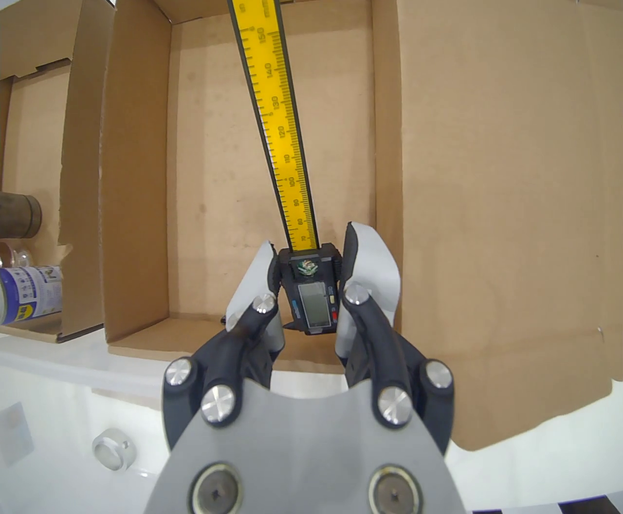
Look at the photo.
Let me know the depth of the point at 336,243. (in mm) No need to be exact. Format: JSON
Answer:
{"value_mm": 209}
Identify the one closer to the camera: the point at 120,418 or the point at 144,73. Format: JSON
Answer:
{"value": "point at 144,73"}
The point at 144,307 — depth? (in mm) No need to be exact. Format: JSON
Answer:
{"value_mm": 201}
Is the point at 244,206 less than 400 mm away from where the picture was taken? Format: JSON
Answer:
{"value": true}
